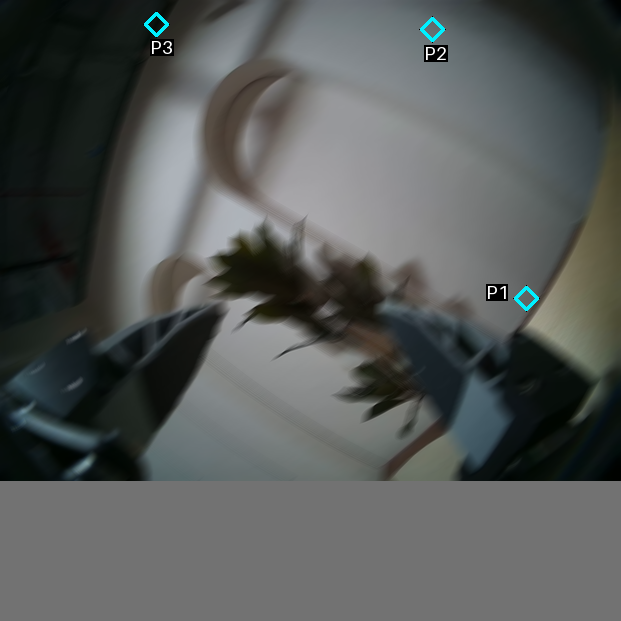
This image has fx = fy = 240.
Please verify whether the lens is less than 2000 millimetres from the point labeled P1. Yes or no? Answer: Yes.
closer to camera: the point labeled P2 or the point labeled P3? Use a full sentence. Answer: In this photo, of the point labeled P2 and the point labeled P3, the one closer to the camera is the point labeled P2.
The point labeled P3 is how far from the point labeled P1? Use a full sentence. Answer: The straight-line distance between the point labeled P1 and the point labeled P3 is 3052 millimetres.
